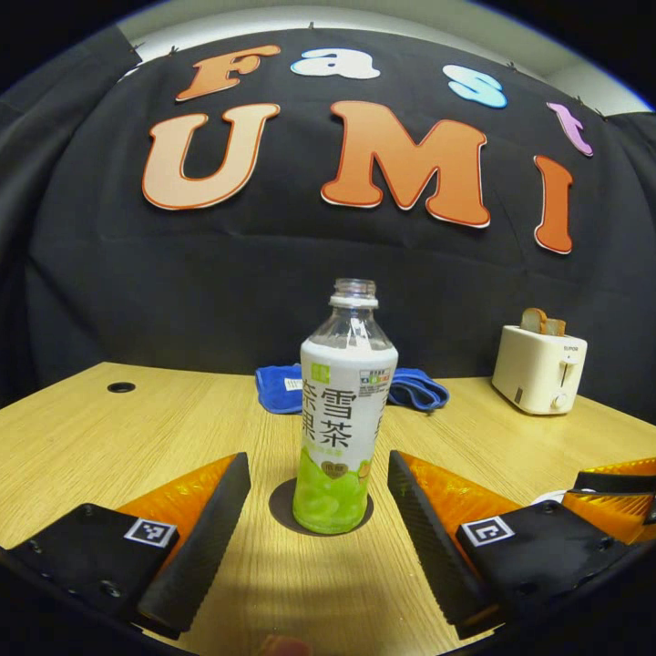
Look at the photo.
How wide do my fingers need to spread to hold the bottle near (346, 352)? Report lengths in centimeters. Tell me briefly. Around 4.6 centimeters across.
What's the camera depth reading for the bottle near (346, 352)? Report lengths in centimeters. Answer in a sentence. The depth is 14.4 centimeters.
What's the distance from my viewpoint to the blue cloth near (415, 393)? Report lengths in centimeters. Answer in a sentence. It's 44.1 centimeters away.
